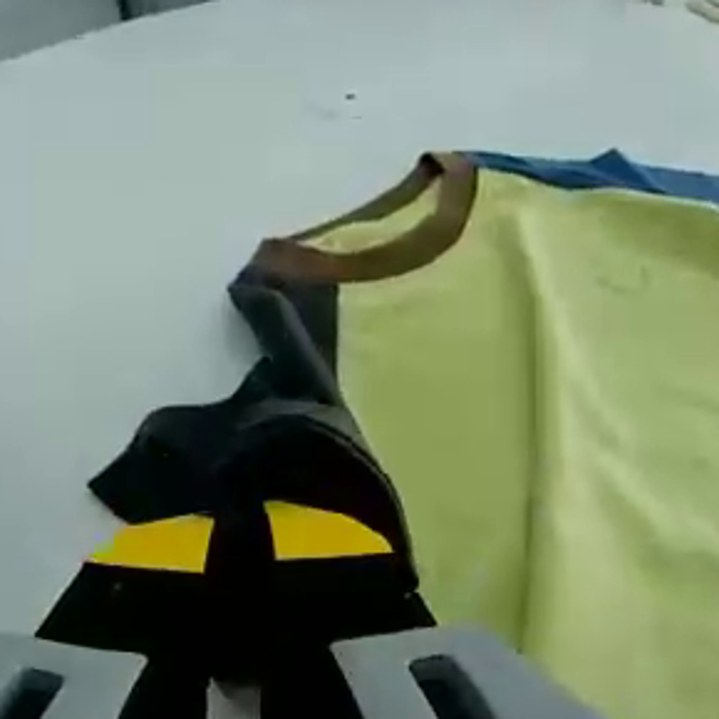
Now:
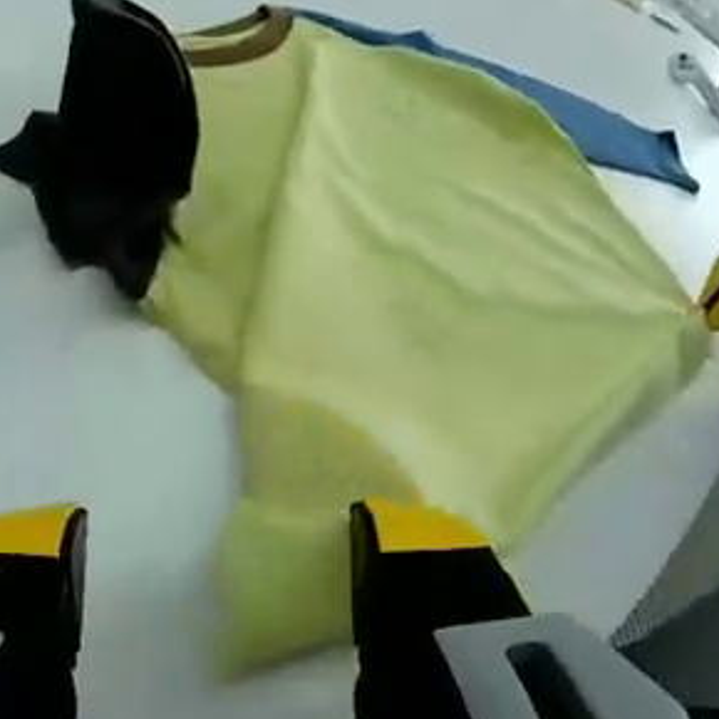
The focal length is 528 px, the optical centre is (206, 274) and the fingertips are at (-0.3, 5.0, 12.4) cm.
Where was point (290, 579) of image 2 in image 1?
out of view
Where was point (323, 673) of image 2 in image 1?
out of view
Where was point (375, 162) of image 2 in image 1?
[627, 400]
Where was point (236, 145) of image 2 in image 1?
[452, 425]
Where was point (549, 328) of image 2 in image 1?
out of view
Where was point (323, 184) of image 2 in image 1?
[588, 478]
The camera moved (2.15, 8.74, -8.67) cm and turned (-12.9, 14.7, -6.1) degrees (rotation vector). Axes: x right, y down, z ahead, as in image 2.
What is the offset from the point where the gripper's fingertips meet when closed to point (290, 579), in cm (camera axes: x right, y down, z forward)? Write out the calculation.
Match in image 1: out of view, so can't triangulate
Estimated depth: about 14.4 cm
Right of the camera: about 2.6 cm
Down from the camera: about 9.5 cm
Offset = (right, down, depth) - fingertips = (2.6, 9.5, 14.4) - (-0.3, 5.0, 12.4) = (2.9, 4.5, 2.0) cm
Is that point where the fingertips would close? no
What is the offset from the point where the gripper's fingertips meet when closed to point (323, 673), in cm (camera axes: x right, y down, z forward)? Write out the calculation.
Match in image 1: out of view, so can't triangulate
Estimated depth: about 13.2 cm
Right of the camera: about 3.8 cm
Down from the camera: about 12.9 cm
Offset = (right, down, depth) - fingertips = (3.8, 12.9, 13.2) - (-0.3, 5.0, 12.4) = (4.1, 7.9, 0.8) cm
Is that point where the fingertips would close? no
